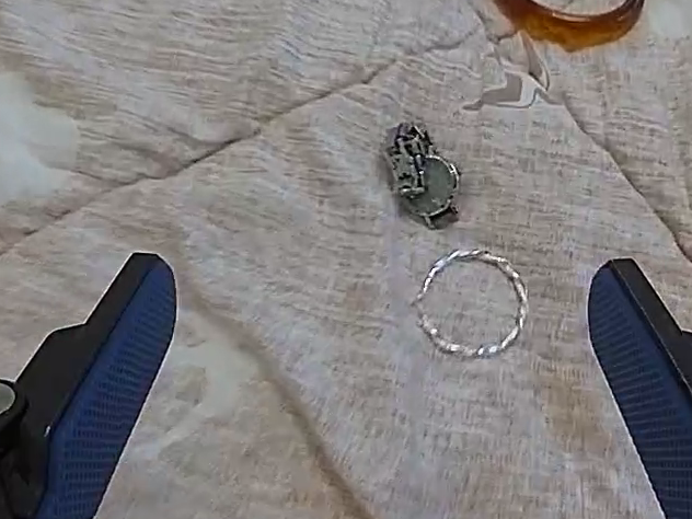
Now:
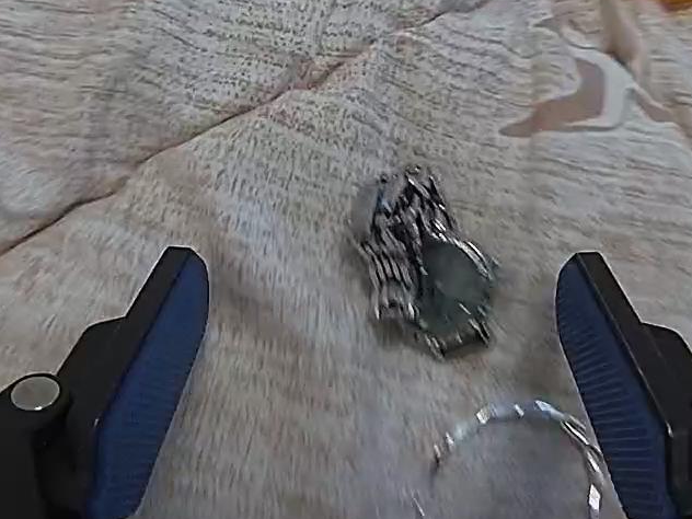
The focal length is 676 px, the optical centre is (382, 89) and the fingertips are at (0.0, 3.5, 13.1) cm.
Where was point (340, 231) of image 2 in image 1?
[376, 153]
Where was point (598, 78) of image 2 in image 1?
[518, 82]
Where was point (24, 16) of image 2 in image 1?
[200, 42]
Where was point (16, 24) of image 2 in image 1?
[196, 46]
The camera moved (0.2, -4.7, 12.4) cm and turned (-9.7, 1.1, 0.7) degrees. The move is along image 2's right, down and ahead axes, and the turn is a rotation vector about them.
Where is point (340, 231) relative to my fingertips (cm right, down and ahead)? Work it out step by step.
Match in image 1: (376, 153)
Lens distortion: small
With the camera's turn undone = (376, 153) rotated by (9.7, -1.1, -0.7) degrees = (363, 38)
Shift in y = 38 − 231 = -193 px
Pixels from centre = 38 − 89 = -51 px
Depth = (focal length × move down − pixels from centre × move ahead) ÷ shift = (676 × (-4.7) − (-51) × 12.4) ÷ (-193) = (-3177.2 − (-632.4)) ÷ (-193) = -2544.8 ÷ (-193) = 13.2 cm
Right of the camera = (x − centre x) × depth ÷ focal length = (340 − 382) × 13.2 ÷ 676 = -0.8 cm
Down from the camera = (y − centre y) × depth ÷ focal length = (231 − 89) × 13.2 ÷ 676 = 2.8 cm
From the fingertips = (right, down, depth) − fingertips = (-0.8, 2.8, 13.2) − (0.0, 3.5, 13.1) = (-0.8, -0.7, 0.1) cm
Between the fingers? yes
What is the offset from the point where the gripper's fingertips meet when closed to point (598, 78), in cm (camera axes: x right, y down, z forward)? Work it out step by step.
Match in image 1: (518, 82)
Lens distortion: small
With the camera's turn undone = (518, 82) rotated by (9.7, -1.1, -0.7) degrees = (506, -35)
Shift in y = -35 − 78 = -113 px
Pixels from centre = -35 − 89 = -124 px
Depth = (focal length × move down − pixels from centre × move ahead) ÷ shift = (676 × (-4.7) − (-124) × 12.4) ÷ (-113) = (-3177.2 − (-1537.6)) ÷ (-113) = -1639.6 ÷ (-113) = 14.5 cm
Right of the camera ≈ 4.8 cm
Down from the camera ≈ -0.2 cm
From the fingertips = (right, down, depth) − fingertips = (4.8, -0.2, 14.5) − (0.0, 3.5, 13.1) = (4.8, -3.7, 1.4) cm
Between the fingers? no
